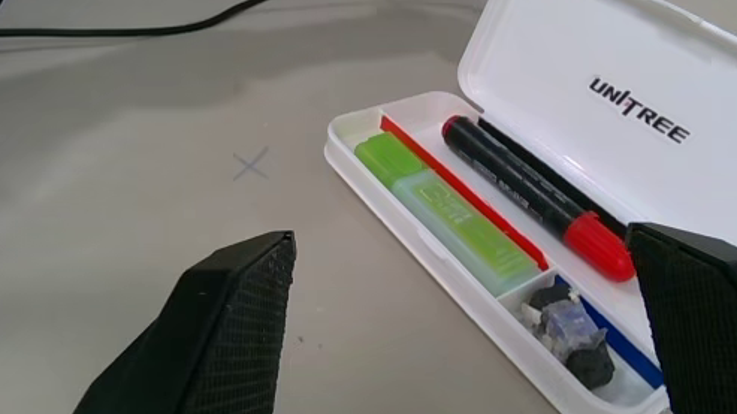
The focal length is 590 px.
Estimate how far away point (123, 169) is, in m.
0.281
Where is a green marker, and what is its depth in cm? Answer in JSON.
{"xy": [482, 247], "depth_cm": 25.2}
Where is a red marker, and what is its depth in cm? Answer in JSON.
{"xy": [579, 227], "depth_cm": 27.2}
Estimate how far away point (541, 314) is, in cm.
23.3
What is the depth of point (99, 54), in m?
0.358
